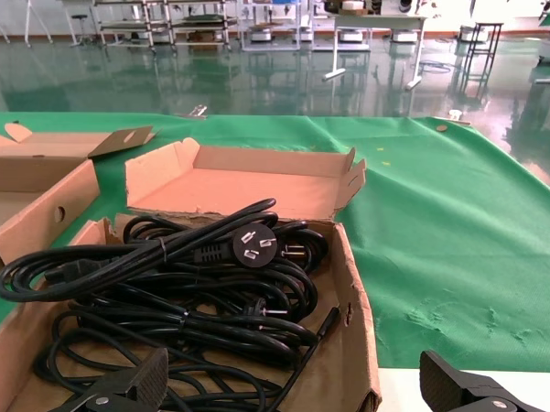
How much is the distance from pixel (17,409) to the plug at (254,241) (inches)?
8.2 in.
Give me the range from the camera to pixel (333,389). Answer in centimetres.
25.2 cm.
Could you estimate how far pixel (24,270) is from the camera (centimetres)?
26.3 cm.
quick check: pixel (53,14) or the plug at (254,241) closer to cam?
The plug at (254,241).
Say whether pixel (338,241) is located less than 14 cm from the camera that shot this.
Nope.
